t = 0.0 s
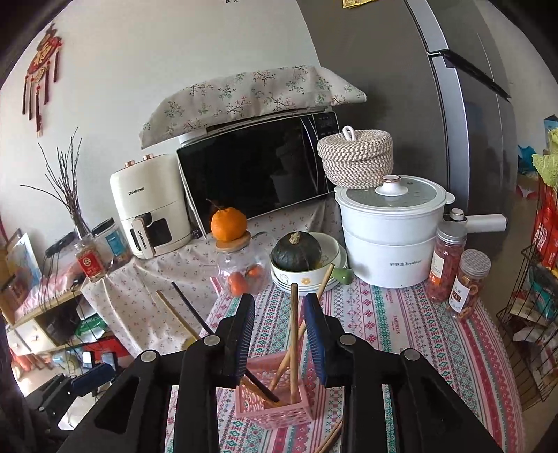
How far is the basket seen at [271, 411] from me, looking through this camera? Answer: Roughly 6.6 in.
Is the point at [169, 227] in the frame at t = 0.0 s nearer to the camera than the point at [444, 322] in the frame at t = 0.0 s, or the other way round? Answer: The point at [444, 322] in the frame at t = 0.0 s.
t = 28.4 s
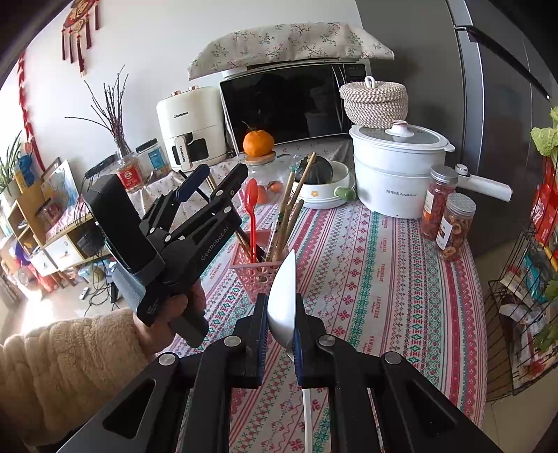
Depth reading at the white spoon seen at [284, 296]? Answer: Roughly 4.1 in.
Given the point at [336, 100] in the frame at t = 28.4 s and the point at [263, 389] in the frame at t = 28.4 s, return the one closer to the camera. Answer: The point at [263, 389] in the frame at t = 28.4 s.
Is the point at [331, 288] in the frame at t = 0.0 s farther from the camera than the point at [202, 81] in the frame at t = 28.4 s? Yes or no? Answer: No.
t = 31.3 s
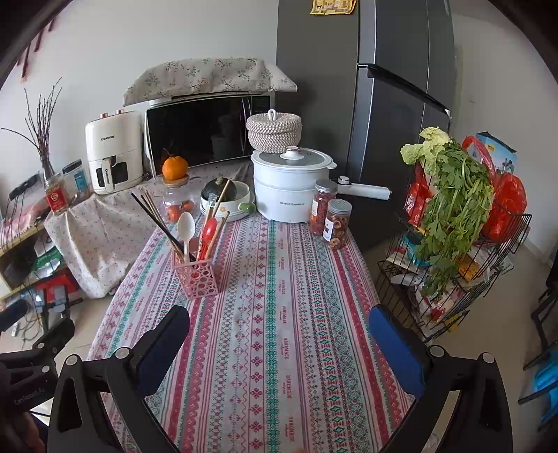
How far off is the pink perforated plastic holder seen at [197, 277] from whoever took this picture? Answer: Roughly 14.9 in.
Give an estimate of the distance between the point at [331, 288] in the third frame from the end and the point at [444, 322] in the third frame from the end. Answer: Roughly 9.6 in.
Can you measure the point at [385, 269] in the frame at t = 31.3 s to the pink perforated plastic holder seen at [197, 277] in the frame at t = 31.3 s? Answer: Roughly 21.7 in.
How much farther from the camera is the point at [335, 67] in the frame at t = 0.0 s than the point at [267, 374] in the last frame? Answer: 12.4 in.
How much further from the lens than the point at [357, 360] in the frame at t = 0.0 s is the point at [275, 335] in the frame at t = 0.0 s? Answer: Roughly 12.1 in.
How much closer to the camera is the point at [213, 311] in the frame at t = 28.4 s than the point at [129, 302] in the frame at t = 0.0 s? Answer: 8.9 in.
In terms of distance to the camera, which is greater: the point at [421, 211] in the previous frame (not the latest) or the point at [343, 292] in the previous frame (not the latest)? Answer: The point at [421, 211] in the previous frame (not the latest).
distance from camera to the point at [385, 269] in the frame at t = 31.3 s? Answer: Roughly 24.6 in.
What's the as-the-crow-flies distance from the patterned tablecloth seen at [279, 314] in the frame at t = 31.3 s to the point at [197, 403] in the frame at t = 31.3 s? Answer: Roughly 8.8 in.
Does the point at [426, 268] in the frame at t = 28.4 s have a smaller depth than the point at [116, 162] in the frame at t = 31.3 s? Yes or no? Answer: Yes.
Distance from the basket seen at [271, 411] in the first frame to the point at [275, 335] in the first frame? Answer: Roughly 8.1 in.
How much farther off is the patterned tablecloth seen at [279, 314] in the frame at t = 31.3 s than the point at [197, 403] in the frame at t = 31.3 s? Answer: Roughly 5.9 in.
